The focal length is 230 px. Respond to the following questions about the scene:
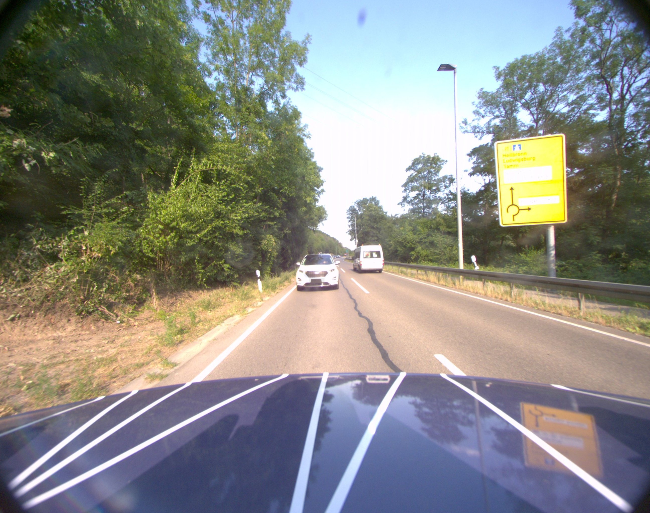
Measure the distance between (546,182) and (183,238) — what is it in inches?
510

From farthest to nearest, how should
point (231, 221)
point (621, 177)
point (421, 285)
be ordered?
point (621, 177) → point (421, 285) → point (231, 221)

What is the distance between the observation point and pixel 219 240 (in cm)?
850

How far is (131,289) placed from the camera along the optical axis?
6078mm

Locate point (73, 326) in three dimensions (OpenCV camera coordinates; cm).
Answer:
(-496, 133, 448)

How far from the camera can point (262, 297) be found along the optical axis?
31.0 feet

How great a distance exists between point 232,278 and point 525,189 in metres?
12.2

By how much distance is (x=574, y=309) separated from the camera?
614 centimetres

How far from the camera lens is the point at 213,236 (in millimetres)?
7904

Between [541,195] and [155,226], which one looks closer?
[155,226]

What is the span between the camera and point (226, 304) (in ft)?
26.0

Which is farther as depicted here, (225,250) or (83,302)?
(225,250)

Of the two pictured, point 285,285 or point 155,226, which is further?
point 285,285

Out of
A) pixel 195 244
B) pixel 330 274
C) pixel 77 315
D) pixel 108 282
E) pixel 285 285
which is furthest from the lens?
pixel 285 285

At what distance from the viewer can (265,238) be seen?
41.3 feet

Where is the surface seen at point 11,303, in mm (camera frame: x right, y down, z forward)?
(-5537, 778, 4014)

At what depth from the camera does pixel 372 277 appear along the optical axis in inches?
652

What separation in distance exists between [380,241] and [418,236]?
1586 centimetres

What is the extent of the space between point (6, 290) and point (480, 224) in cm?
3760

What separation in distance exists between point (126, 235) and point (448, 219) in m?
26.7

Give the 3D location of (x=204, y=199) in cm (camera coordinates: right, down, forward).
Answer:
(-374, -182, 702)

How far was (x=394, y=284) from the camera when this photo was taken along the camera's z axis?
1277 centimetres

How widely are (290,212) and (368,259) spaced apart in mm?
7647
